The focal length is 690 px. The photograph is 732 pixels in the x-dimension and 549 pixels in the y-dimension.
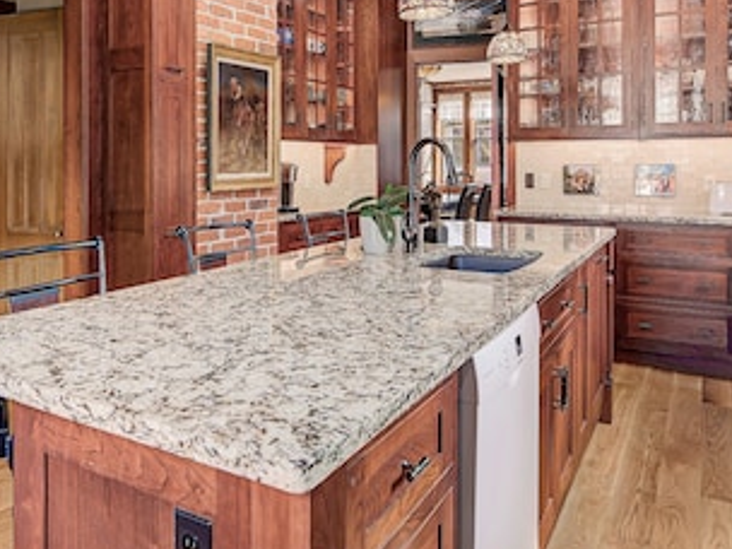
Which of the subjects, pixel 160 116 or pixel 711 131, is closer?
pixel 160 116

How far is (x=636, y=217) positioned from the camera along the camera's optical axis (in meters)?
4.32

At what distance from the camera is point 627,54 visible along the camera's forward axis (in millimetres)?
4627

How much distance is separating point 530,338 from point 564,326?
1.91ft

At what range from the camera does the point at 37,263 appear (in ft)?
12.7

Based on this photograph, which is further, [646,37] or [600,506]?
[646,37]

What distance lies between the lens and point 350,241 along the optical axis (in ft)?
9.14

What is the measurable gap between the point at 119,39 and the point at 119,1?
0.20m

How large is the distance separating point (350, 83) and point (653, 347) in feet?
9.90

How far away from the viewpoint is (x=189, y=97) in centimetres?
356

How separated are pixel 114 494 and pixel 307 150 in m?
4.53

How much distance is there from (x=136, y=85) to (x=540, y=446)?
2.59m

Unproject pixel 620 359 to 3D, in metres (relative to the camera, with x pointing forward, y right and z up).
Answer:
(4.61, 1.60, -0.52)

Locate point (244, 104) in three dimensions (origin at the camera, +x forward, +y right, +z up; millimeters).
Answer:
(4014, -746, 1033)

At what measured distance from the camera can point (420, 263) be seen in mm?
2244

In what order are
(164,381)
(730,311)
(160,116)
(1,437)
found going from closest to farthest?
(164,381) < (1,437) < (160,116) < (730,311)

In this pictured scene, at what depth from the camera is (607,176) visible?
16.3 feet

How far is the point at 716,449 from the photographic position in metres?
3.28

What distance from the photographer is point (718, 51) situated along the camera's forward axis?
441 cm

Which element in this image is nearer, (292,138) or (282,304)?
(282,304)

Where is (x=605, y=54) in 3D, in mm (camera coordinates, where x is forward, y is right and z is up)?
(4689, 1606, 1512)

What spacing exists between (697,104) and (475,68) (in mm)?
4500

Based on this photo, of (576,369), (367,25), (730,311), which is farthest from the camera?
(367,25)
